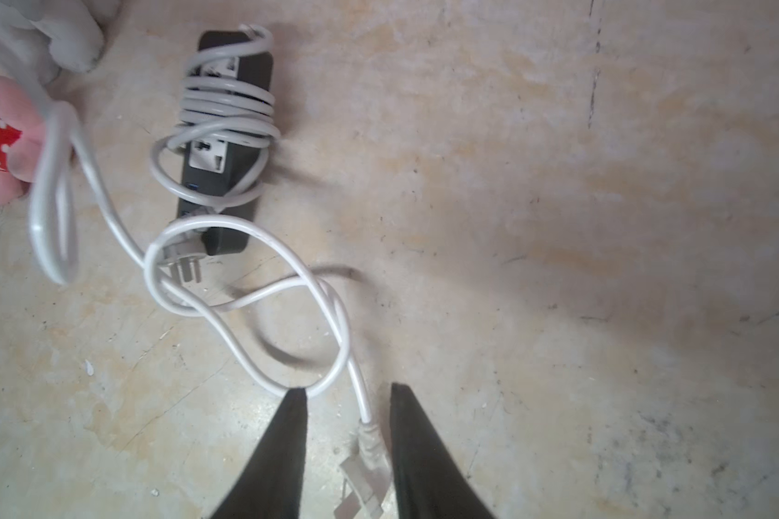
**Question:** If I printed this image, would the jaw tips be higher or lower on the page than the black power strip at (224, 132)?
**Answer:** lower

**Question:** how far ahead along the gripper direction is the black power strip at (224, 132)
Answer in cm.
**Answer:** 16.9

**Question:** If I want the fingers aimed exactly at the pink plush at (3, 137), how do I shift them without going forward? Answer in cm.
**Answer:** left 34.8; up 3.3

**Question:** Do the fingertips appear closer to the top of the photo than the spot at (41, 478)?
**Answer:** yes

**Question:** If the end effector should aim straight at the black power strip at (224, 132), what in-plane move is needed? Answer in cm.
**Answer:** left 8.9; up 5.1

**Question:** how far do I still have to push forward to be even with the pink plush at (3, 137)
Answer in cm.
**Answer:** 25.6

